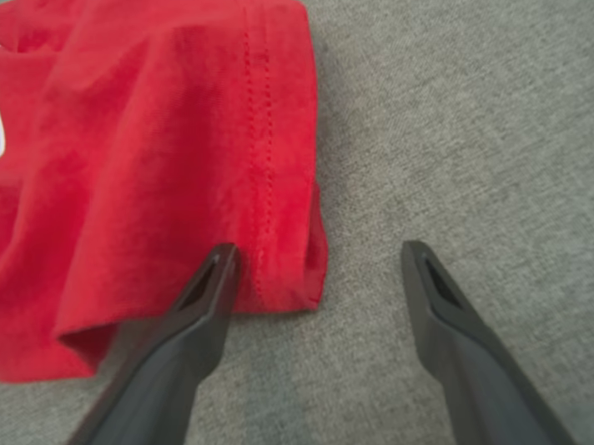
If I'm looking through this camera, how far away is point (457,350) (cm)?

7.2 cm

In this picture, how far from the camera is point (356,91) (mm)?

121 mm

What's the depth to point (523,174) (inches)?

3.8 in

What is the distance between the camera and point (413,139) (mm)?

110 mm

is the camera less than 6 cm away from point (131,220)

No

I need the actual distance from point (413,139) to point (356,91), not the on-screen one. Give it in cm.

2.4 cm

